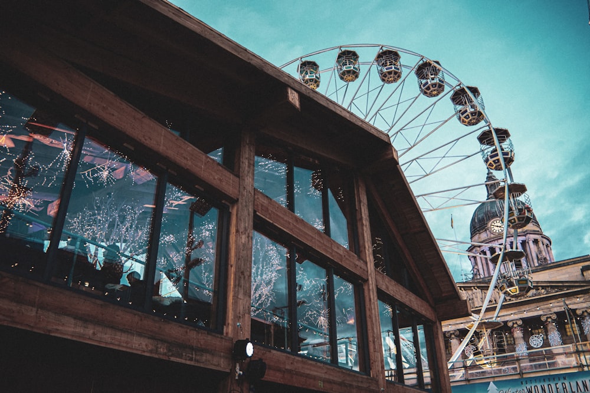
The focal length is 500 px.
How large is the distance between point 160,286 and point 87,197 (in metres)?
1.45

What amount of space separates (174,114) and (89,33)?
172cm

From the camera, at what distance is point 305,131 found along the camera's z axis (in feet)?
34.7

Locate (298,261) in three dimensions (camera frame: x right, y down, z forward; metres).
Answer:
(0.06, 1.21, 9.21)

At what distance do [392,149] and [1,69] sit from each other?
8326mm

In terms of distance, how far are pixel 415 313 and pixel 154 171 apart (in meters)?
8.87

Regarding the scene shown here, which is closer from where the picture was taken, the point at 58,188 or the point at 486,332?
the point at 58,188

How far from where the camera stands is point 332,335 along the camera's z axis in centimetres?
937

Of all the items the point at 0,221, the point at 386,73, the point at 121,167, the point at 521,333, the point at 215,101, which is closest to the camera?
the point at 0,221

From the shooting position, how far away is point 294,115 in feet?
32.9

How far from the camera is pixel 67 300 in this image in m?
5.12

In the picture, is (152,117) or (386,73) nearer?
(152,117)

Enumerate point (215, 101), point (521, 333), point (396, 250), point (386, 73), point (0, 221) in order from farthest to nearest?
point (521, 333) → point (386, 73) → point (396, 250) → point (215, 101) → point (0, 221)

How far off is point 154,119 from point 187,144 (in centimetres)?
65

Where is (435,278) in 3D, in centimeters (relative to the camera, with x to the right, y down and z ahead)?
(401, 234, 1416)

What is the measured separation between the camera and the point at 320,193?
10.9 metres

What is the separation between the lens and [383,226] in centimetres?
1316

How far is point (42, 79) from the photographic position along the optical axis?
5.59 meters

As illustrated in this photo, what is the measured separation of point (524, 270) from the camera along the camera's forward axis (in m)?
26.6

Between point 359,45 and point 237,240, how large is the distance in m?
15.6

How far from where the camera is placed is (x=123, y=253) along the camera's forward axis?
6133 millimetres

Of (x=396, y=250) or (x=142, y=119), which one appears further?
(x=396, y=250)

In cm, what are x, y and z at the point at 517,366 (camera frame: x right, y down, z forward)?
(1448, 1105, 3222)
